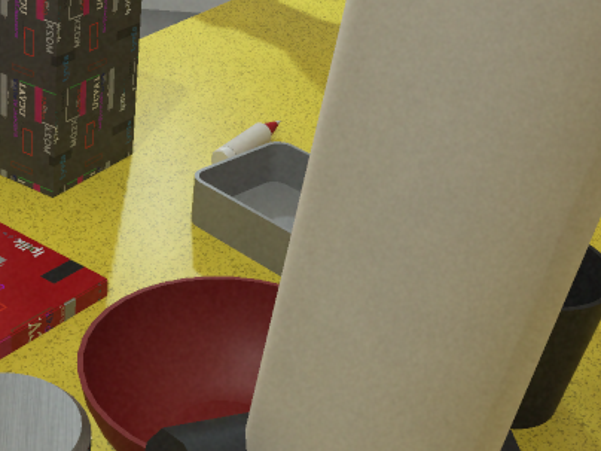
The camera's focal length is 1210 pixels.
**Question:** What's the distance to the marker at (246,140) from the camera position in inches? Roughly is fine.
**Answer:** 37

**Question:** What's the distance to the box at (61,55) from the camera position in inches? Roughly is fine.
**Answer:** 32

**Question:** What's the distance to the point at (155,96) from the camera position in inches? Roughly is fine.
**Answer:** 40

**Question:** What's the distance to the point at (153,271) from the camera position in inches? Roughly is fine.
**Answer:** 31

**Question:** What's the distance to the point at (400,40) from the camera position in inches? Roughly is fine.
**Answer:** 11

**Question:** What's the distance to the point at (214,134) from the camera position in inches? Roughly is fine.
**Answer:** 38

**Question:** Depth to the point at (226,221), please. I need it in inches. Roughly is fine.
**Answer:** 32

